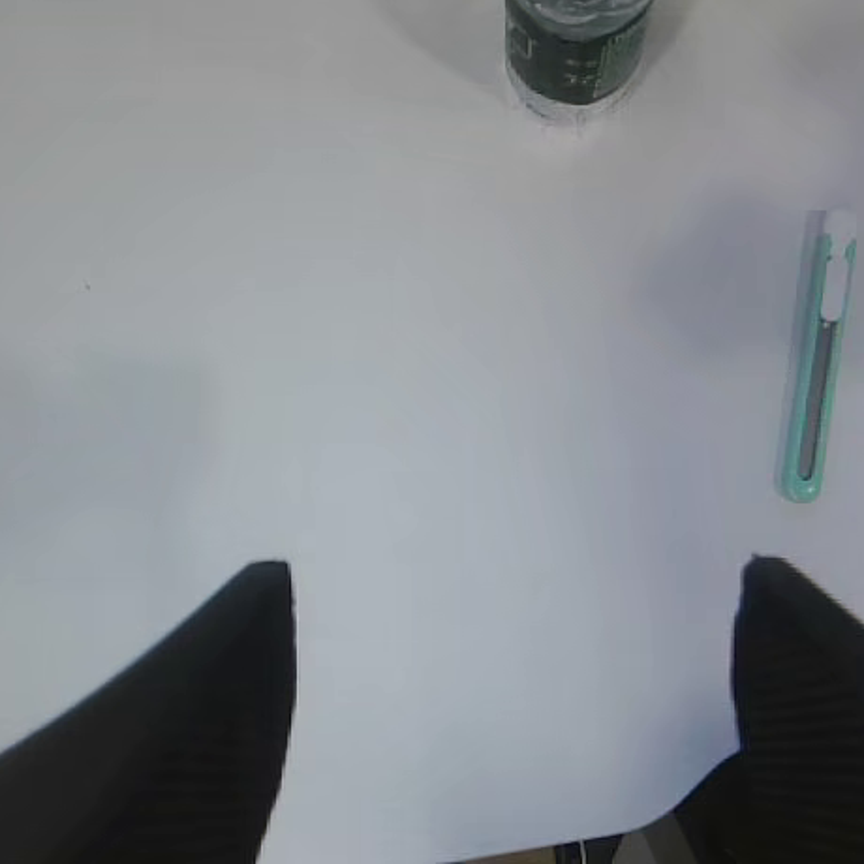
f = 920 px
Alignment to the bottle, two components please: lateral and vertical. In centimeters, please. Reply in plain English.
2.5 centimeters right and 7.7 centimeters up in the end effector's frame.
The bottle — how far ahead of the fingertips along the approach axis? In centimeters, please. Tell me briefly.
Still 26.1 centimeters.
